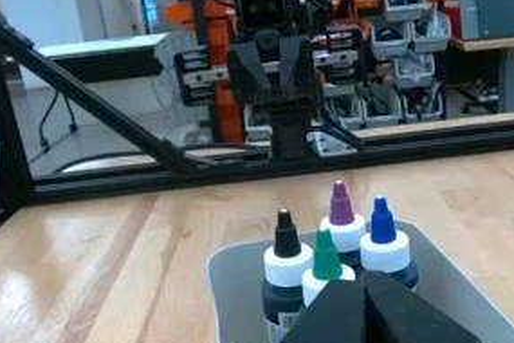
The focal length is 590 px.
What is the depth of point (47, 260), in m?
0.586
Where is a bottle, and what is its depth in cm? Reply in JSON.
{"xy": [386, 242], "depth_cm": 32.3}
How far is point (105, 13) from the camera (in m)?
4.619
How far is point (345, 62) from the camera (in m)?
0.599
